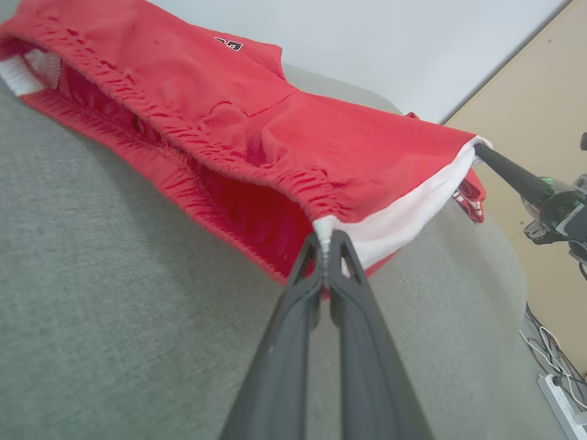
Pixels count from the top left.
Input: Between the point at (315, 25) and the point at (19, 313), which is nearer the lens?
Output: the point at (19, 313)
Input: is the point at (122, 357) closer than 20 cm to the camera
Write 1 for yes and 0 for no.
Output: 1
Input: Hey, which is nearer the camera, the point at (151, 370) or the point at (331, 419)?
Output: the point at (151, 370)
Input: Now determine: the point at (70, 153) or the point at (450, 319), which is farther from the camera?
Output: the point at (450, 319)
Input: Find the real distance, not the image one, between the point at (331, 419) and the point at (151, 370). In cm, please.
Output: 9.5 cm
Input: Say how far the point at (70, 153) is from the point at (450, 319). In cm, please.
Output: 40.8 cm
